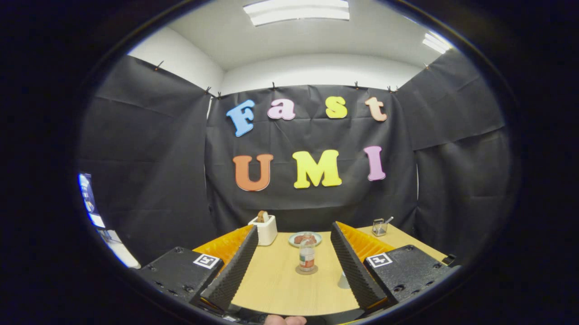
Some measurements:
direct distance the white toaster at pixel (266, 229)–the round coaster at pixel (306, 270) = 0.342 metres
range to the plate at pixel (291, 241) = 0.753 metres
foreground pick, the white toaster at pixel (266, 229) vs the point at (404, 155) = the white toaster at pixel (266, 229)
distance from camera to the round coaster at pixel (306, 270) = 0.466 metres
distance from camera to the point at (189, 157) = 0.939 metres
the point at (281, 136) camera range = 1.121 metres
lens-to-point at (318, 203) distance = 1.001 metres
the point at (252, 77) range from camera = 1.496 metres
